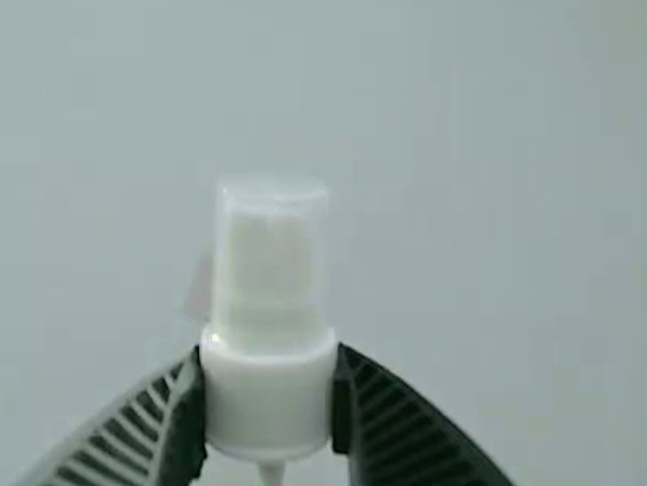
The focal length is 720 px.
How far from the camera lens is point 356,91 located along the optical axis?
1.465 ft

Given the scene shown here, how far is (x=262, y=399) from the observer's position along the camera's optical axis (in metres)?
0.12

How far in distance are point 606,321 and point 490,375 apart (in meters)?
0.08

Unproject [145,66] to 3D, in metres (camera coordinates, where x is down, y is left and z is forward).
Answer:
(-0.107, 0.108, 0.432)

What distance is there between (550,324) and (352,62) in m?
0.21

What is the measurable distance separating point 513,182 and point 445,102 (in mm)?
67

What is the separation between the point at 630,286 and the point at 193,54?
315 mm

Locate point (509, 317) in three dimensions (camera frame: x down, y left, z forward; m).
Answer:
(0.048, -0.120, 0.470)

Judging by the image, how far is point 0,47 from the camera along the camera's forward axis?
1.387ft

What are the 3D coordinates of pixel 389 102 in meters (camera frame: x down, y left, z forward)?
(-0.087, -0.041, 0.449)

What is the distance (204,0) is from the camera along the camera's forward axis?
432mm

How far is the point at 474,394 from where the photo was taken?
0.47m

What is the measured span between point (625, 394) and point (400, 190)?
0.662 feet

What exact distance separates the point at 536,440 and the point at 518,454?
0.049 feet

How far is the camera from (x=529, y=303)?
47.1cm

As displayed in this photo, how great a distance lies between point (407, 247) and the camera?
460 mm

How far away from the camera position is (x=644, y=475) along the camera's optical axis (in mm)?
488

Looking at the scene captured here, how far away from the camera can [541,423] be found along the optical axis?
478 mm
